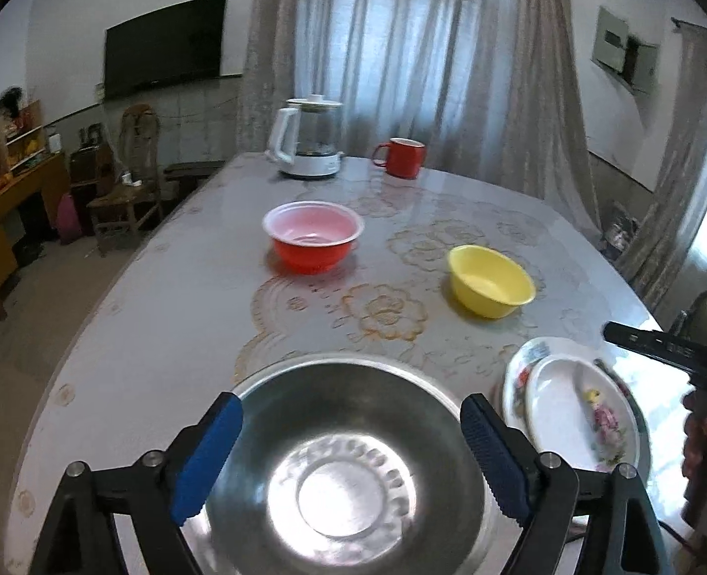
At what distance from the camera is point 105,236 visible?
5.342ft

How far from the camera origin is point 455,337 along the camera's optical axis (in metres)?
0.302

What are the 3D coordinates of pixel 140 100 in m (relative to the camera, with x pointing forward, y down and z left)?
(1.403, -1.316, 1.437)

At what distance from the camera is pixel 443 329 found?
310mm

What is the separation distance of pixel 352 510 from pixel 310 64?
1.901 meters

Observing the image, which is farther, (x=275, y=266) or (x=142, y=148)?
(x=142, y=148)

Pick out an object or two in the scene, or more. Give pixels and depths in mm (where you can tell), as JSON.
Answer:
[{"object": "red bowl", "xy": [314, 236]}, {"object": "yellow bowl", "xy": [491, 281], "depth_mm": 384}, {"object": "white kettle", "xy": [306, 137], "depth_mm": 559}, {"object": "steel bowl", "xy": [348, 479], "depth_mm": 177}, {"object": "red mug", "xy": [403, 157], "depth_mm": 659}, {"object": "floral-patterned table", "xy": [155, 336], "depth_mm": 249}]

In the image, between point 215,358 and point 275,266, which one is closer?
point 215,358

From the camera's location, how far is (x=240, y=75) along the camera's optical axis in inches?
56.67

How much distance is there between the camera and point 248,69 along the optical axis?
1.364 m

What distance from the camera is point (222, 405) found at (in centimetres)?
9.3

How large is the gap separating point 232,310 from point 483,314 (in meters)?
0.275

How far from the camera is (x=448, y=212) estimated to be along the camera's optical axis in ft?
1.852

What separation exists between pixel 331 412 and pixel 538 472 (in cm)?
16.0

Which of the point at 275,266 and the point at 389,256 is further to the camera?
the point at 389,256

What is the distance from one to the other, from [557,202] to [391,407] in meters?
1.996

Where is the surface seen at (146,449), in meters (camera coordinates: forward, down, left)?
(0.165, 0.118, 0.157)

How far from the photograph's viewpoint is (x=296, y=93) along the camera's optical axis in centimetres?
151.4
